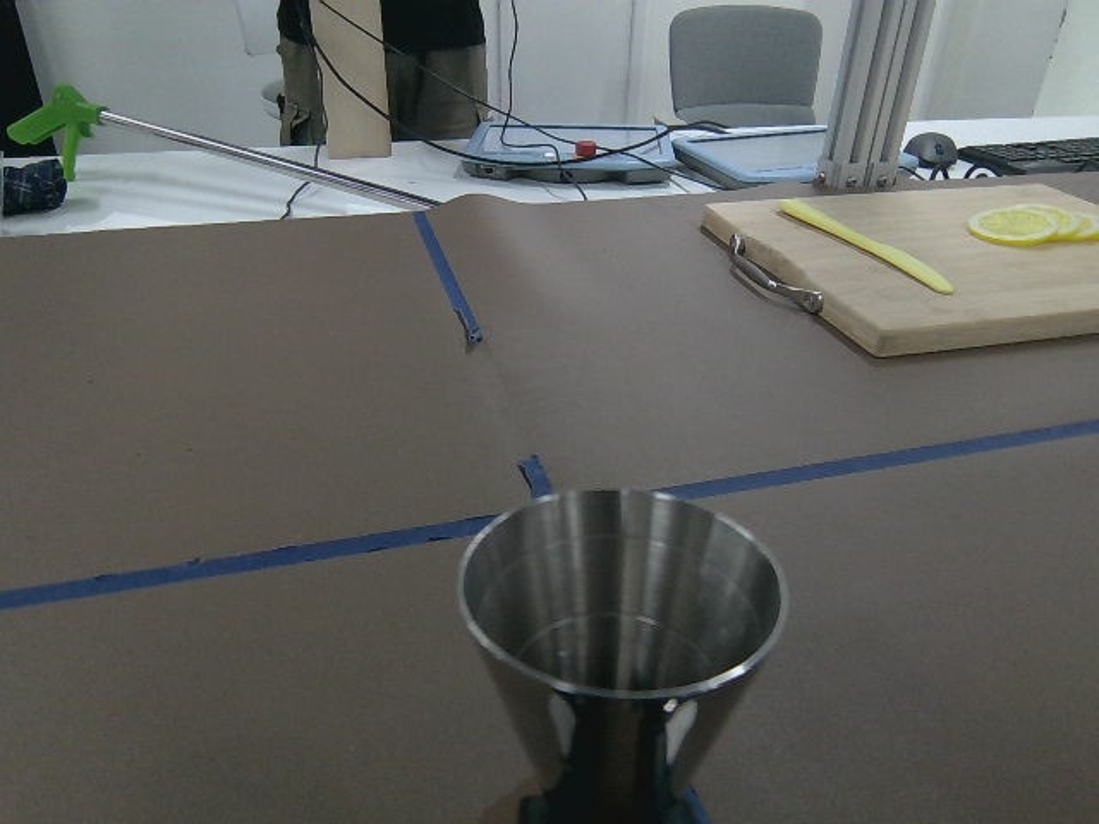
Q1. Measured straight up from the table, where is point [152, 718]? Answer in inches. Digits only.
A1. 0

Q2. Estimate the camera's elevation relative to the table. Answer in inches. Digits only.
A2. 8

